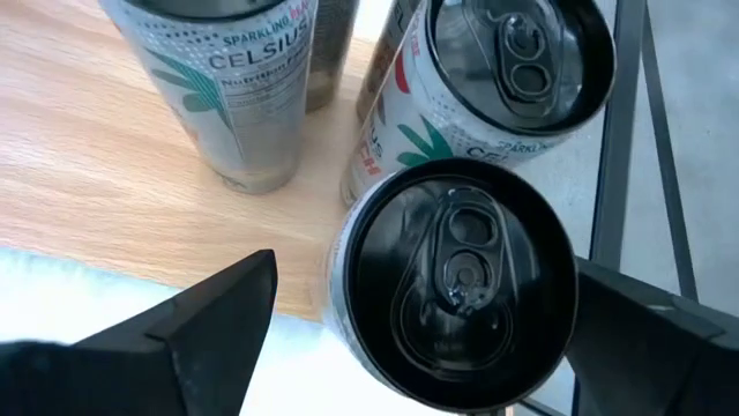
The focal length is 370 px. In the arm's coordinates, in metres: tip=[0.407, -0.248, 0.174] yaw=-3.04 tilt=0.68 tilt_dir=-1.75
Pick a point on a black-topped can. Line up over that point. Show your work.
Black-topped can: at (450, 290)
Where the gripper would land: (403, 269)
Offset right in the image ~ 0.003 m
Offset up in the image ~ -0.007 m
Image right, in the arm's axes = (cos(yaw), sin(yaw)) = (cos(-3.04), sin(-3.04)) = (-0.995, -0.101)
Image up, in the arm's axes = (-sin(yaw), cos(yaw)) = (0.101, -0.995)
Move = offset right * image right + offset up * image up = 0.003 * (-0.995, -0.101) + (-0.007) * (0.101, -0.995) = (-0.004, 0.007) m
Target = tip + move = (0.407, -0.248) + (-0.004, 0.007) = (0.403, -0.241) m
Length of the move = sqrt((-0.004)**2 + 0.007**2) = 0.008 m
Lined up before moving (within 0.02 m)? 0.008 < 0.02, so yes
